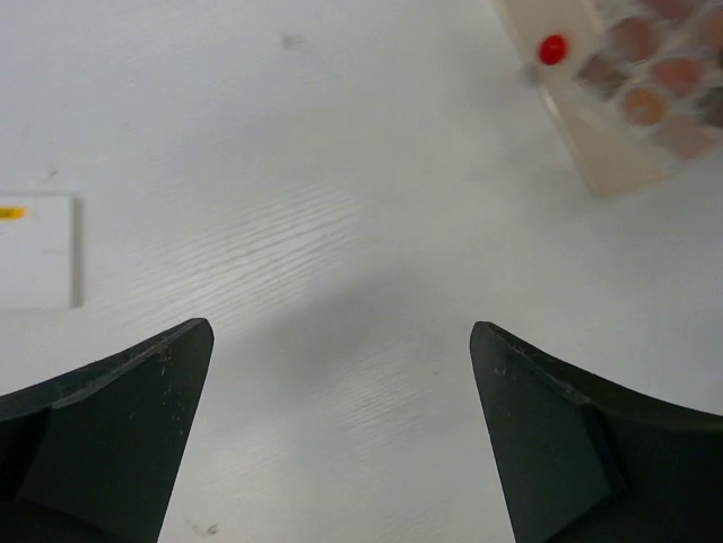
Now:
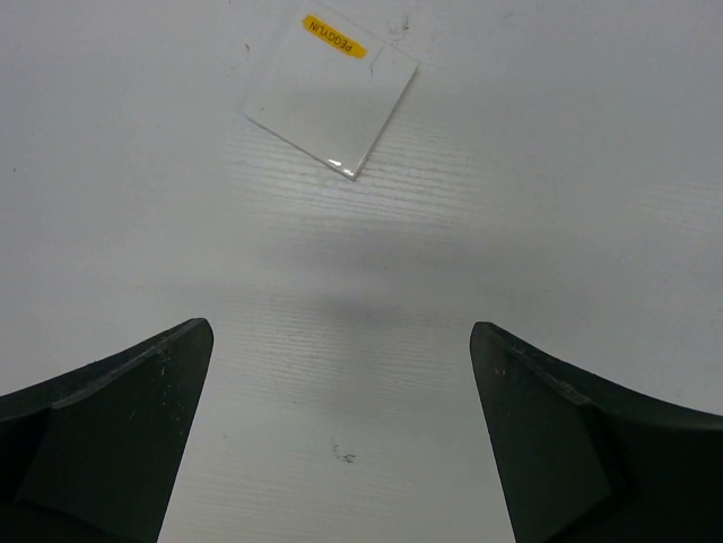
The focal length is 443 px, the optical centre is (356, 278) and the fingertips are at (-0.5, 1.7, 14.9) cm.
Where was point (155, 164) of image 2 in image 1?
out of view
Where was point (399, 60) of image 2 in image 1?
[56, 201]
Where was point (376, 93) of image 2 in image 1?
[52, 235]
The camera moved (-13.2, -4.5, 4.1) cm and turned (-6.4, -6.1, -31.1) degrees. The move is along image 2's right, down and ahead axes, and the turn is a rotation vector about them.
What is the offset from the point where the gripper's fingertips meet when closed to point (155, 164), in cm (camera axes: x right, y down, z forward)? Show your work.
Match in image 1: out of view, so can't triangulate
Estimated depth ≈ 27.6 cm
Right of the camera ≈ -12.7 cm
Down from the camera ≈ -7.2 cm
Offset = (right, down, depth) - fingertips = (-12.7, -7.2, 27.6) - (-0.5, 1.7, 14.9) = (-12.2, -8.9, 12.7) cm
Would closing now pinch that exact spot? no
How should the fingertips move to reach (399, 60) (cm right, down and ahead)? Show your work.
Match in image 1: (56, 201)
Lens distortion: small
Corrected for the turn = (56, 201) rotated by (6.4, 6.1, 31.1) degrees = (200, 25)
Parallax in x = 200 - 399 = -199 px
Pixels from centre = 200 - 356 = -156 px
Depth = (focal length · move right - pixels from centre · move ahead) / parallax = (443 · (-13.2) - (-156) · 4.1) / (-199) = (-5847.6 - (-639.6)) / (-199) = -5208 / (-199) = 26.2 cm
Right of the camera = (x - centre x) · depth / focal length = (399 - 356) · 26.2 / 443 = 2.5 cm
Down from the camera = (y - centre y) · depth / focal length = (60 - 278) · 26.2 / 443 = -12.9 cm
Offset = (right, down, depth) - fingertips = (2.5, -12.9, 26.2) - (-0.5, 1.7, 14.9) = (3.0, -14.6, 11.3) cm
Would closing now pinch that exact spot? no
